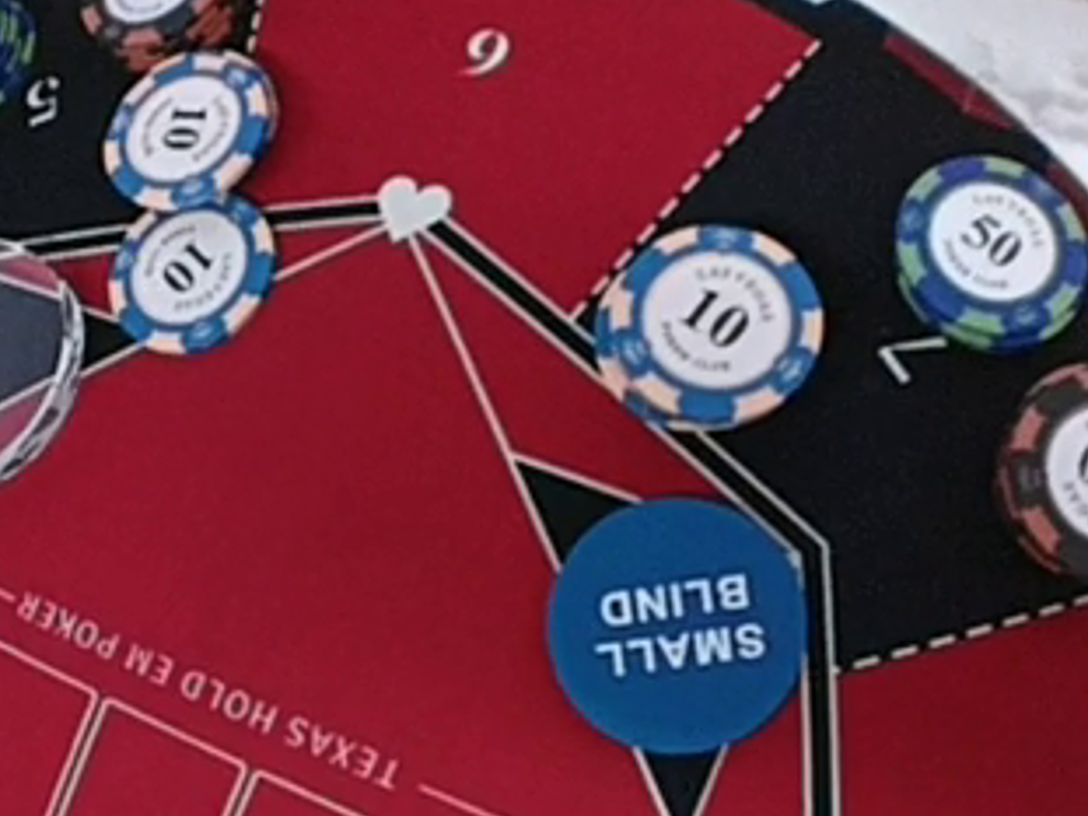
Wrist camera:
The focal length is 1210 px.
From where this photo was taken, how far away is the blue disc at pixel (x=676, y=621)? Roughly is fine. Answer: 22 centimeters
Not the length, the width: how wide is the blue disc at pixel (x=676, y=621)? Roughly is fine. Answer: 5 centimeters
